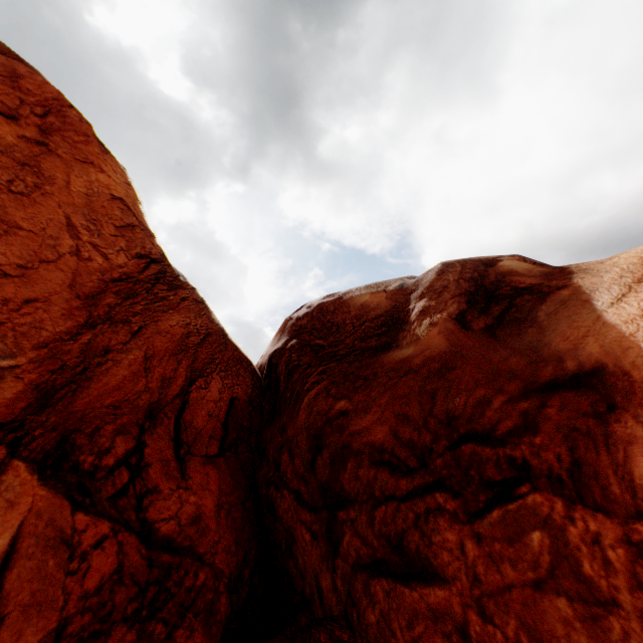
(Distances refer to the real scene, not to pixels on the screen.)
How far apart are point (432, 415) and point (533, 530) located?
8.16ft

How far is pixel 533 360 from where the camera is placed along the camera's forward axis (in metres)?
7.07

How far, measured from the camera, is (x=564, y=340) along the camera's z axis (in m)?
6.78

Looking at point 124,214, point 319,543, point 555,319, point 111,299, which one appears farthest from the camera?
point 124,214

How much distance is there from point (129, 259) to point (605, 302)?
1199cm

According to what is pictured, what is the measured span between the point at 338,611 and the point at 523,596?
411cm

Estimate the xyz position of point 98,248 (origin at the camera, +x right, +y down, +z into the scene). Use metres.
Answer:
(-6.25, -2.04, 9.02)

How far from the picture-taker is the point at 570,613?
4.37 metres

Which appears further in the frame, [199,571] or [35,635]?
[199,571]

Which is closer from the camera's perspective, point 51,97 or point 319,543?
point 319,543

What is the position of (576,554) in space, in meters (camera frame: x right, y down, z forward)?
(3.60, 3.29, 4.55)

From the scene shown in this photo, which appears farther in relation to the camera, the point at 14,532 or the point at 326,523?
the point at 326,523

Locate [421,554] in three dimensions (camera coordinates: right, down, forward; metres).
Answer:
(1.85, 4.30, 5.95)

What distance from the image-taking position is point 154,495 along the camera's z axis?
7.32 meters

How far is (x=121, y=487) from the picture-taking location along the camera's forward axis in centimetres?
669

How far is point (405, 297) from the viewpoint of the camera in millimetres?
10852

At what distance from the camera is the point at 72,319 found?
784 cm

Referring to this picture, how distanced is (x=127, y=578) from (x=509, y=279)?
36.4 ft

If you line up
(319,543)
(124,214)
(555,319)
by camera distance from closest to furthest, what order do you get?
(555,319)
(319,543)
(124,214)

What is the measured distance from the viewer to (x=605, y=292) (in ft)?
21.7

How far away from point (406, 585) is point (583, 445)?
4031 millimetres

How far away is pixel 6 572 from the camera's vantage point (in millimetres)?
4656

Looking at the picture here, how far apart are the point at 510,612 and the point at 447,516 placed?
1413mm
